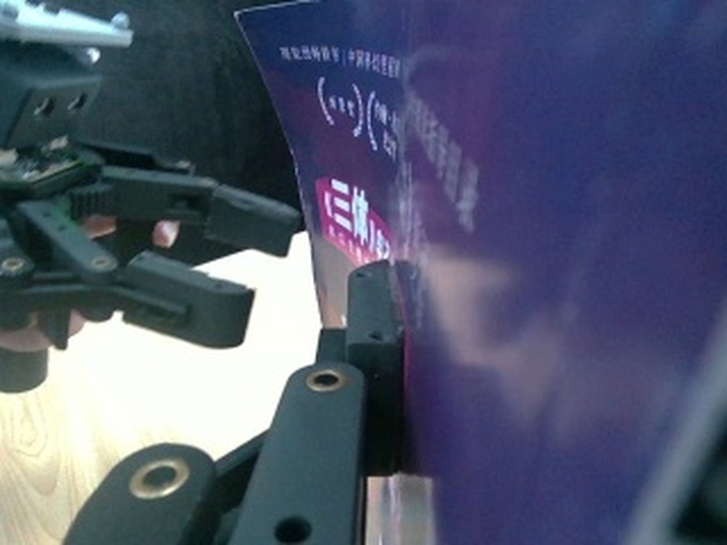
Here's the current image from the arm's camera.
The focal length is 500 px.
Estimate the camera's range to point x=71, y=269. Measure in centimetres. No need to be exact. Answer in JSON.
=> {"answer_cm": 15}
Judging by depth only, is point x=46, y=284 nearer to the viewer than point x=130, y=96? Answer in JSON.
=> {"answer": true}
How far are point x=71, y=269 and point x=276, y=323 from each other? Measure in centimetres. No need to be exact. Answer in JSON.
=> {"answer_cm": 30}
If you stretched a string from point x=130, y=96 straight to point x=64, y=453, how long would it be? Measure in centimetres. No need to be exact. Answer in JSON.
=> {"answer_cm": 96}
From the camera's point of view, is point x=276, y=323 more than 20cm away? Answer in JSON.
=> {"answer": true}
What depth does the camera see point x=64, y=453 at? Measure in centimetres. No need to be exact. Answer in JSON.
=> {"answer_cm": 32}
depth from camera for point x=187, y=380
Measure in centimetres. No need to be exact. Answer in JSON.
=> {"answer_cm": 39}
